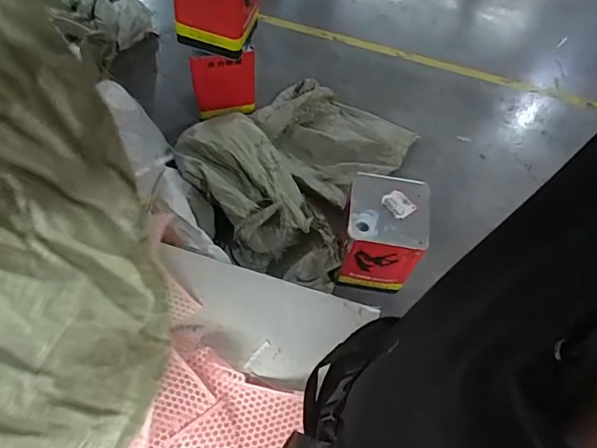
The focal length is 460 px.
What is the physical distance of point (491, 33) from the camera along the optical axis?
8.026 ft

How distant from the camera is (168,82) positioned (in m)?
1.915

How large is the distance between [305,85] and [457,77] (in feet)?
2.410

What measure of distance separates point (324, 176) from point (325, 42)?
0.662m

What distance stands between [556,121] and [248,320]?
1879 millimetres

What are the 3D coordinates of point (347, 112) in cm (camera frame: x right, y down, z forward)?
(19.8, -44.9, 185.0)

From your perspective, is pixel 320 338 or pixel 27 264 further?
pixel 320 338

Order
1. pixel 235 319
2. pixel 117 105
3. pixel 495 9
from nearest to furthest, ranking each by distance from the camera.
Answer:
pixel 235 319 < pixel 117 105 < pixel 495 9

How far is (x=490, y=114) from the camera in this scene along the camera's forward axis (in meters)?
1.968

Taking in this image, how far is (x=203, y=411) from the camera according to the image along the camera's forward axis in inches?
24.72

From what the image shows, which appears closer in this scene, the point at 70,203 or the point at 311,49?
the point at 70,203

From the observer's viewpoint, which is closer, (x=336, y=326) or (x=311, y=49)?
(x=336, y=326)

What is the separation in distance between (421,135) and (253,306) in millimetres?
1328

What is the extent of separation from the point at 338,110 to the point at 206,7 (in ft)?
2.091

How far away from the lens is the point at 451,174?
1756mm

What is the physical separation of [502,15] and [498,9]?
0.141 feet

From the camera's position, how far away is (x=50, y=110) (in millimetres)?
326

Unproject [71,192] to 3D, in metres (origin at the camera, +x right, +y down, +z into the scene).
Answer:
(-0.175, -0.025, 0.355)

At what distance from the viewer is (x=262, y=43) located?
1.856 m

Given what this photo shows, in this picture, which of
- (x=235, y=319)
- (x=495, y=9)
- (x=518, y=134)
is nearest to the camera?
(x=235, y=319)

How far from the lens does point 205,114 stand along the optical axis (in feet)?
5.634

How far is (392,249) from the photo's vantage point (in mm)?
1282

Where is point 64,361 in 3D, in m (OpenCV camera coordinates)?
(-0.190, 0.112, 0.374)
